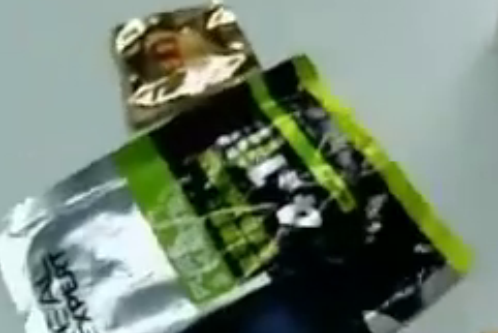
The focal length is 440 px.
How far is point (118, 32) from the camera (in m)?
0.210
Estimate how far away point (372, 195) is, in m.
0.165
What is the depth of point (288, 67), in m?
0.195
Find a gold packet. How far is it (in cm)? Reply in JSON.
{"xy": [178, 56], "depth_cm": 19.9}
